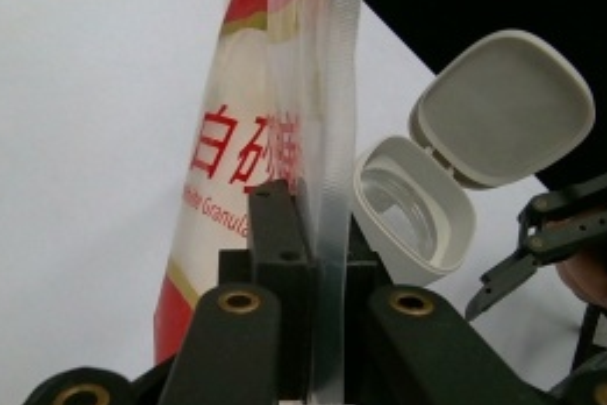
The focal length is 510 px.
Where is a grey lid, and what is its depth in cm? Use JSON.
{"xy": [503, 110], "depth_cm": 26.7}
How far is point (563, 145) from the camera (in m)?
0.26
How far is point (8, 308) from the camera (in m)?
0.25
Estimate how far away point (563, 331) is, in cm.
43.9
